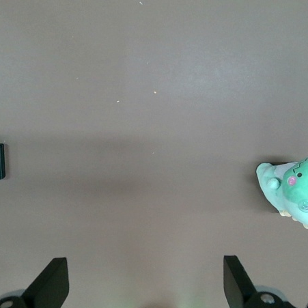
Depth-wise, along the approach, the toy at <303, 190> lies in front of the fingers by 28.8cm.
To grasp the toy at <303, 190>, the jaws have to slide right.
